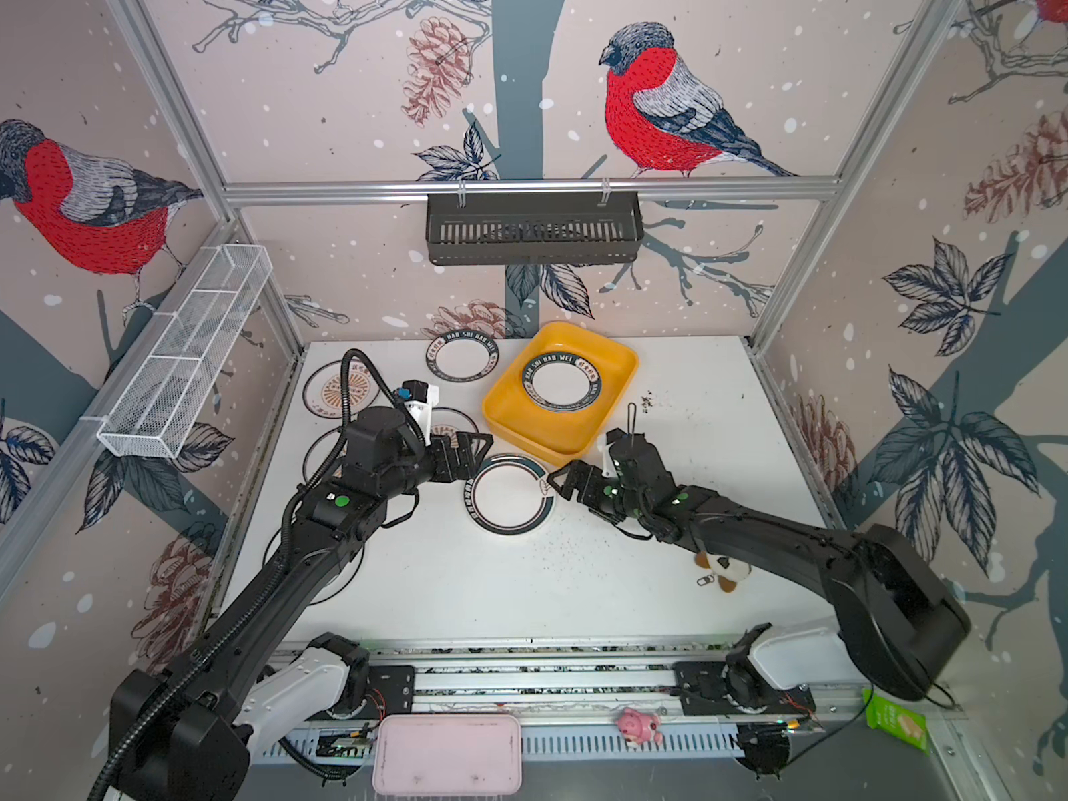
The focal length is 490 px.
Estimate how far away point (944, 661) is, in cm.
44.3
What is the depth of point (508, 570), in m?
0.874
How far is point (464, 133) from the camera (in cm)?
89.6
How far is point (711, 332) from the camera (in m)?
1.241
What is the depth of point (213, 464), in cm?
94.1
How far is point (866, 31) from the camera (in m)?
0.766
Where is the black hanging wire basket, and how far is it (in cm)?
(603, 228), 95.2 cm
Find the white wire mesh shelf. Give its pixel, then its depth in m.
(179, 350), 0.783 m
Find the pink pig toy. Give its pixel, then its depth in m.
(637, 728), 0.688 m
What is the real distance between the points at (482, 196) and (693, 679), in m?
0.895
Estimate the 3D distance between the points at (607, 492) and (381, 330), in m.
0.739
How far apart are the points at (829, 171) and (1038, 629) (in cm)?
78.6
